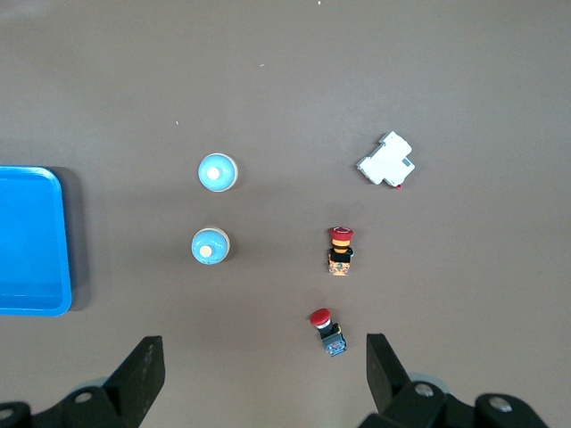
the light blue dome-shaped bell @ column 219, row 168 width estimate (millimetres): 61
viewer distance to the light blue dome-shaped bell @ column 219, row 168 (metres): 0.538
